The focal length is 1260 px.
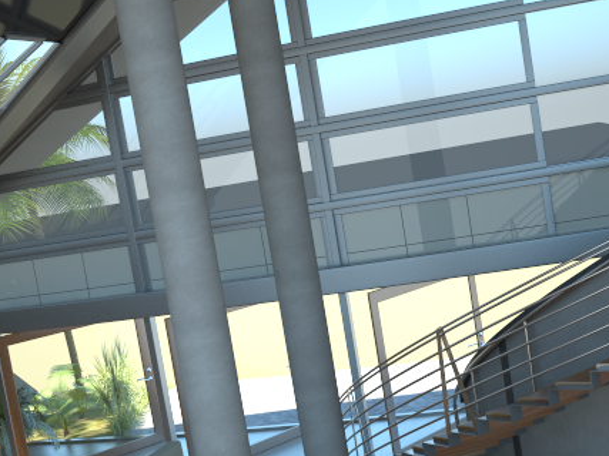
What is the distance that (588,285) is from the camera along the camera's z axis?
9.73 m

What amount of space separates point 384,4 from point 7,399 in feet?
22.3

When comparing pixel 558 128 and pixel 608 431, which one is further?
pixel 558 128

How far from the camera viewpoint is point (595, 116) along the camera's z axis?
13867 mm

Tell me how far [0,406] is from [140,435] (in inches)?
82.9

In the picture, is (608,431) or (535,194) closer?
(608,431)

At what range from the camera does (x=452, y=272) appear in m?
14.0

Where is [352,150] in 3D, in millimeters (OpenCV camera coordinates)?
(551, -877, 14486)

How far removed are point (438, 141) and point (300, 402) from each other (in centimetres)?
455

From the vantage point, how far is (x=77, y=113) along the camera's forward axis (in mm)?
15591

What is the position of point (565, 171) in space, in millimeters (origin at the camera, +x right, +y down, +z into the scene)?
(2850, -609, 13909)

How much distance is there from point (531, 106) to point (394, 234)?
2078mm

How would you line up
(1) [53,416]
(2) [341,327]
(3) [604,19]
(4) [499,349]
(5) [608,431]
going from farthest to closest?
(2) [341,327]
(1) [53,416]
(3) [604,19]
(4) [499,349]
(5) [608,431]

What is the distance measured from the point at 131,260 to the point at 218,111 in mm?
2162

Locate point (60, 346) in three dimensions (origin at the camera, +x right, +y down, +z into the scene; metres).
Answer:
(-3.20, 1.57, 16.53)

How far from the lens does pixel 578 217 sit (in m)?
14.0

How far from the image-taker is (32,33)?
13.1 meters

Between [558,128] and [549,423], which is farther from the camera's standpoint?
[558,128]

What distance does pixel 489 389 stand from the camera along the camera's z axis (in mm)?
11179

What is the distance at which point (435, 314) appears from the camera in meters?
15.1

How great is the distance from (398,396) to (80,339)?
4743 millimetres

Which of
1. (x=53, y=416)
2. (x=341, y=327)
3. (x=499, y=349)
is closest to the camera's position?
(x=499, y=349)

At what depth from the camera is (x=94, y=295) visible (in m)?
15.8
